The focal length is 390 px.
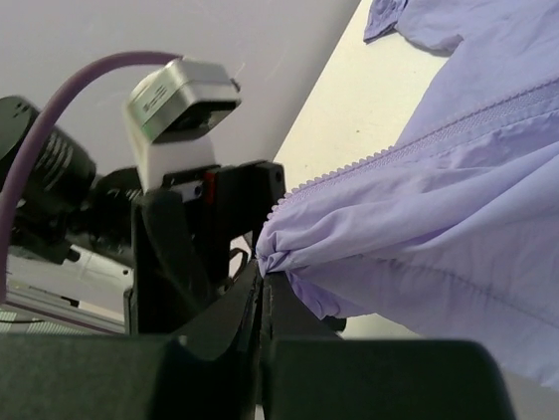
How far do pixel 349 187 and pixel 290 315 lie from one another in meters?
0.07

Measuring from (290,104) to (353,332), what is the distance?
21.33 inches

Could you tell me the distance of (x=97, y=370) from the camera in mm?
31

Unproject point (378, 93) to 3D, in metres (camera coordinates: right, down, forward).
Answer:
(0.135, -0.158, 0.533)

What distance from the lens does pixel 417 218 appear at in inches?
5.60

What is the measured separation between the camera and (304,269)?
150 millimetres

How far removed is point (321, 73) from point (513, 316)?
69.8 centimetres

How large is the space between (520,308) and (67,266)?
46.4 cm

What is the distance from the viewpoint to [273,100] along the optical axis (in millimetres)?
789

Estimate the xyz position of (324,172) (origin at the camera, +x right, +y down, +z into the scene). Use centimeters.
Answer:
(6.6, -5.4, 56.9)

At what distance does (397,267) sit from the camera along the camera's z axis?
17.0 centimetres

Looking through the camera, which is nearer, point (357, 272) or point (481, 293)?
point (357, 272)

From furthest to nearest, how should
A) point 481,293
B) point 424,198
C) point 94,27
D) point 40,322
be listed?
point 40,322 > point 94,27 > point 481,293 > point 424,198

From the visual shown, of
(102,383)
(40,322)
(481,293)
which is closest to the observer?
(102,383)

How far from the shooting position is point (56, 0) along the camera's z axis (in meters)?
0.64

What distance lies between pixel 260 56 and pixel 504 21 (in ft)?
1.59

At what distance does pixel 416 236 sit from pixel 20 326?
0.83m

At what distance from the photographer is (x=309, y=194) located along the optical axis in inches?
5.97

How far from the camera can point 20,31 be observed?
635 mm

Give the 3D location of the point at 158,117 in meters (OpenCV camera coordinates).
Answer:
(-0.060, -0.046, 0.196)

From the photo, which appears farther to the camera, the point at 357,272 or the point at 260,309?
the point at 357,272

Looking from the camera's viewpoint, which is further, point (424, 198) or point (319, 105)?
point (319, 105)

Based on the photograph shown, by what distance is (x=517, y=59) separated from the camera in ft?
1.05
